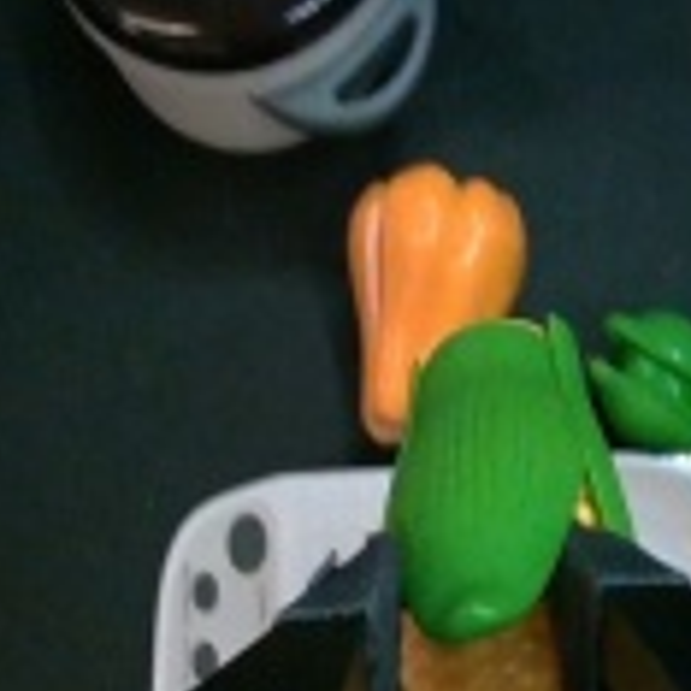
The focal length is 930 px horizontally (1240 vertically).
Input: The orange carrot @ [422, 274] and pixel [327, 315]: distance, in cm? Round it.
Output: ~5 cm.
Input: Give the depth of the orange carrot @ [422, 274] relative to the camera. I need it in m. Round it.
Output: ~0.27 m.
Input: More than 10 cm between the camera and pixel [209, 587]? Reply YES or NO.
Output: YES.
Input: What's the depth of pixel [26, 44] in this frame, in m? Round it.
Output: ~0.35 m.
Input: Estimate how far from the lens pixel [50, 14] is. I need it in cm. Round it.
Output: ~35 cm.
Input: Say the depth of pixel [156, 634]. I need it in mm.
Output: ~299 mm.
